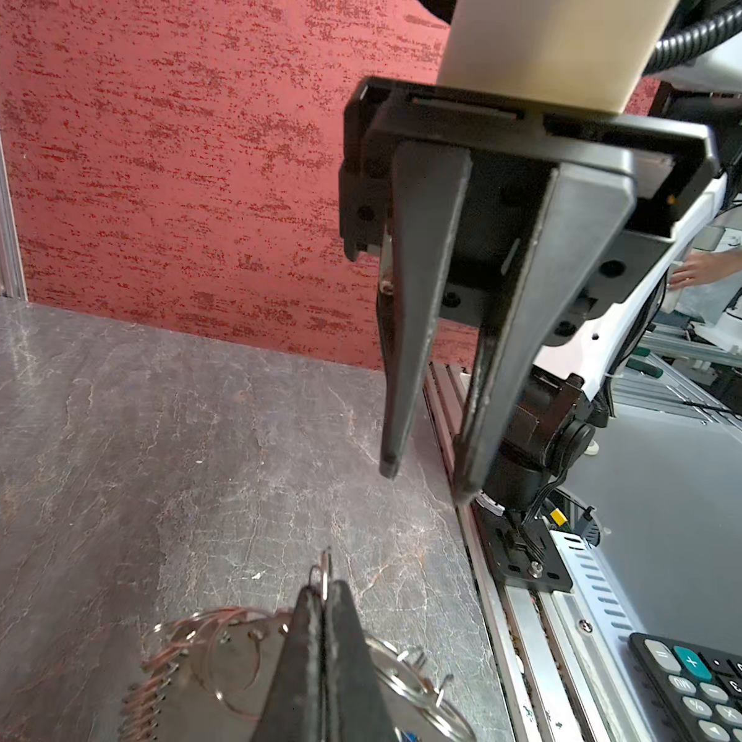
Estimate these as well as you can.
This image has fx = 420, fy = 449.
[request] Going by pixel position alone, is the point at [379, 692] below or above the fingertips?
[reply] Below.
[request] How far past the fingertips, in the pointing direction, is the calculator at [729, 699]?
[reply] Around 0.098 m.
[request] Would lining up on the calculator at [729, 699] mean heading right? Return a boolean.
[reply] True
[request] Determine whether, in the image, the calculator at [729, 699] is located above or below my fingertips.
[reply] Below.
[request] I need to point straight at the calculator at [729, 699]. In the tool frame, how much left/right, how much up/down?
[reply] Right: 0.285 m; down: 0.234 m.
